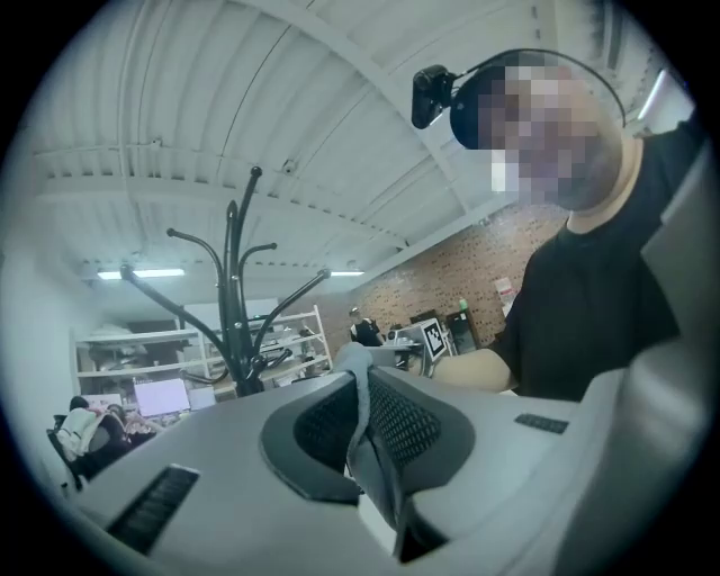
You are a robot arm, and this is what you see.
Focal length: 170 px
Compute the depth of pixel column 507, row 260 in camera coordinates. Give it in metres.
about 2.48 metres

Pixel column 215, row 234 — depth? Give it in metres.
about 1.71 metres

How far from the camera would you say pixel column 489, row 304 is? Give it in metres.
about 2.73 metres

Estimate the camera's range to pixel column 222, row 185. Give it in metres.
about 1.20 metres

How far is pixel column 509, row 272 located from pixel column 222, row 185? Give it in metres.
about 4.21 metres

